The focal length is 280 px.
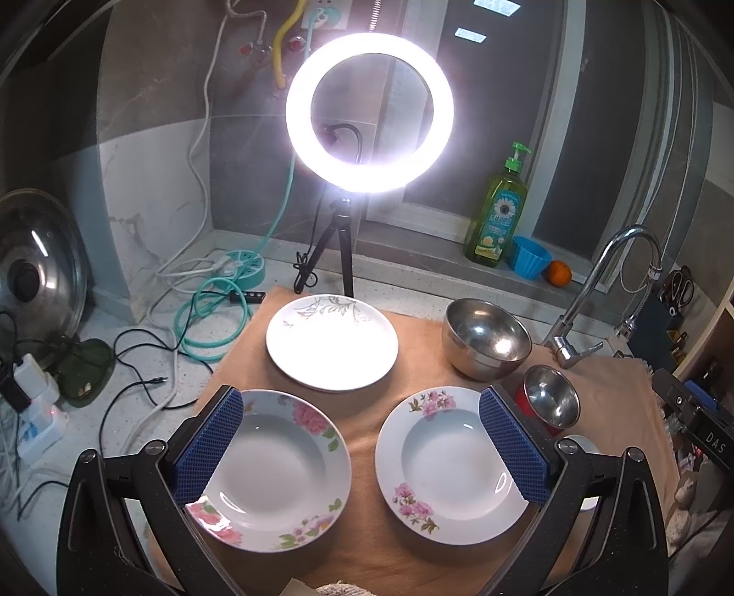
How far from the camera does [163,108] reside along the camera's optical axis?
0.972ft

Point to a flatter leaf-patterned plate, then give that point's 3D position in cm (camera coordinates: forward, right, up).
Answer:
(330, 342), at (40.2, -4.5, -5.4)

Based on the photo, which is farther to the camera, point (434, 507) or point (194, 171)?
point (194, 171)

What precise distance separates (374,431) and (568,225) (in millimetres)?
710

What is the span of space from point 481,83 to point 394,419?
2.201 feet

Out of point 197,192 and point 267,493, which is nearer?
point 267,493

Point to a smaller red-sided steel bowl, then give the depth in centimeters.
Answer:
[550, 396], 33.9 centimeters

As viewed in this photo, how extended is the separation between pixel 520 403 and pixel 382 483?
8.17 inches

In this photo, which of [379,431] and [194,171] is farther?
[194,171]

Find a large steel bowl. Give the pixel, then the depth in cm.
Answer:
(485, 338), 41.6 cm

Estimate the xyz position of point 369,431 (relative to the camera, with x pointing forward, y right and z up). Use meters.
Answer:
(0.302, 0.008, -0.146)

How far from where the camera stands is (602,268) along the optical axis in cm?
35.4

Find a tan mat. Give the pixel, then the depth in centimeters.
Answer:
[413,348], 42.3 centimeters

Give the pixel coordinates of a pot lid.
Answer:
(32,271)

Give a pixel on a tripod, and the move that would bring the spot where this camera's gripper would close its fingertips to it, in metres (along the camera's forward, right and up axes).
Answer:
(346,238), offset (0.317, -0.026, 0.142)

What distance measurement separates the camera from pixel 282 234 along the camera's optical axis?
590 millimetres

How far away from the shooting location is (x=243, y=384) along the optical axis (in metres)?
0.319

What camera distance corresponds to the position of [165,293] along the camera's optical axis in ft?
1.496

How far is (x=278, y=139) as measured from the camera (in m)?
0.464

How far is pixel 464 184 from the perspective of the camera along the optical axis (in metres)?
0.582

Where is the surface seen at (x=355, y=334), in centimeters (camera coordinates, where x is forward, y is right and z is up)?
(42.0, -1.0, -4.4)

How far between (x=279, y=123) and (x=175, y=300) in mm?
393

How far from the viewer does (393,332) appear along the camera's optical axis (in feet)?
1.294
